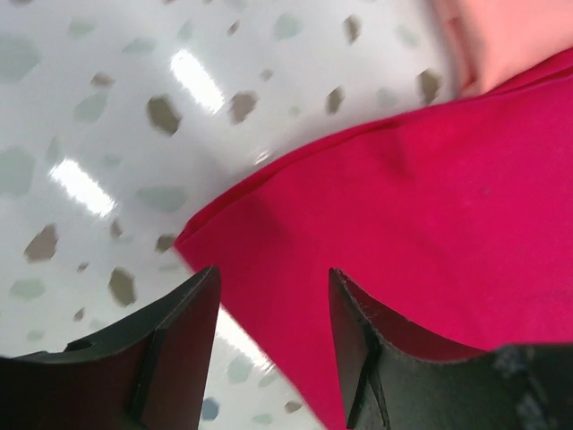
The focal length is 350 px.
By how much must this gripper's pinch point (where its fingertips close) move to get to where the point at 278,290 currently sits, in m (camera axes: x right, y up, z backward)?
(0.000, -0.017, -0.053)

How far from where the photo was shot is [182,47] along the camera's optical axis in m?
0.166

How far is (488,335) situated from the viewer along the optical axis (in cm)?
24.9

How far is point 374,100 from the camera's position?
195mm

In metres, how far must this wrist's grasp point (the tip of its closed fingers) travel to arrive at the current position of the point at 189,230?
0.059

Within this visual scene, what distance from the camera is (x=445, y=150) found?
0.208 m

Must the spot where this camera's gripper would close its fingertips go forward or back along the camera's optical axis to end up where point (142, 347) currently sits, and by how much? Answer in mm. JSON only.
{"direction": "back", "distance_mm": 77}

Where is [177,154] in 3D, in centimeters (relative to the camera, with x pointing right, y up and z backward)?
(-5.8, 3.2, -17.6)

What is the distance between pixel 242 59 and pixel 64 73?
82 mm

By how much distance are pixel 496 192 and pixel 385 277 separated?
9.2 centimetres

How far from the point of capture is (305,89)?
0.184 metres

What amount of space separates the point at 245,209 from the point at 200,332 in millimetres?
85

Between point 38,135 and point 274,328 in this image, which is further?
point 274,328

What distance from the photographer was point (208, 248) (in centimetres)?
18.7

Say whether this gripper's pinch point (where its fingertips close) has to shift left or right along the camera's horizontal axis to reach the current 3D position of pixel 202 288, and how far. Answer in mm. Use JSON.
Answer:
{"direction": "left", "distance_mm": 22}

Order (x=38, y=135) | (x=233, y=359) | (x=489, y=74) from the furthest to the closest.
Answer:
1. (x=233, y=359)
2. (x=489, y=74)
3. (x=38, y=135)

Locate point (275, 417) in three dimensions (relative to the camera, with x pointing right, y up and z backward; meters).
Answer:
(-0.011, -0.127, -0.221)

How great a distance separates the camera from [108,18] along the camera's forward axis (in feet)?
0.514

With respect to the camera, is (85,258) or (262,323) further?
(262,323)

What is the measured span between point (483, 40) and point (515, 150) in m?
0.080

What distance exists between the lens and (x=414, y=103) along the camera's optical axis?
0.201m

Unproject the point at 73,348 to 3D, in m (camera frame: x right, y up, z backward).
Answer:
(-0.044, -0.026, -0.069)

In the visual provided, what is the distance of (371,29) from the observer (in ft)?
0.611

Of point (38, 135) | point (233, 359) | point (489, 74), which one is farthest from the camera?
point (233, 359)

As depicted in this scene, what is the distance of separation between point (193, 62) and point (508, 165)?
0.198 meters

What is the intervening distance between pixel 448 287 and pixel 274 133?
152 millimetres

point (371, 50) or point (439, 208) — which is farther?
point (439, 208)
